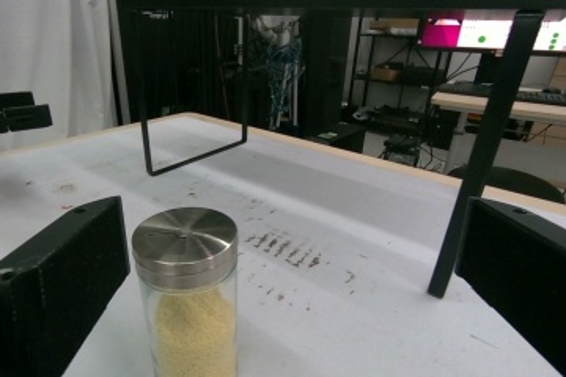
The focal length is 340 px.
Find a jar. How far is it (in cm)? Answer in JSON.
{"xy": [186, 289], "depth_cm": 14.6}
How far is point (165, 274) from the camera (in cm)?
14.2
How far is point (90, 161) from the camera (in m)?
0.501
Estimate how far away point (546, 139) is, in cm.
194.1
